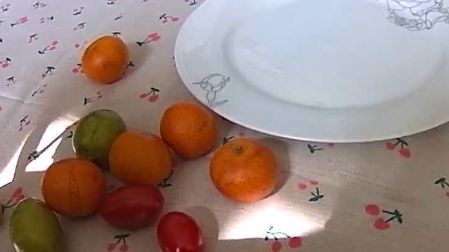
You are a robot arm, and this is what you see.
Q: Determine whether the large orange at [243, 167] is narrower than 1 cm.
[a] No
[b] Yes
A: [a] No
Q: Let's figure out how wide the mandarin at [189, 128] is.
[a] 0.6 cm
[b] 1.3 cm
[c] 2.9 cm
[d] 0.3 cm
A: [c] 2.9 cm
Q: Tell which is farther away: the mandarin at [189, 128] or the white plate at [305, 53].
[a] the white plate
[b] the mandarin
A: [a] the white plate
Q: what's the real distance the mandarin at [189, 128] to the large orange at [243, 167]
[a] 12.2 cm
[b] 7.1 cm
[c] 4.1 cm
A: [c] 4.1 cm
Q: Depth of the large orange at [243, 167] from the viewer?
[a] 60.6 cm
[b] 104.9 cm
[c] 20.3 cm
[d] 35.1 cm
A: [c] 20.3 cm
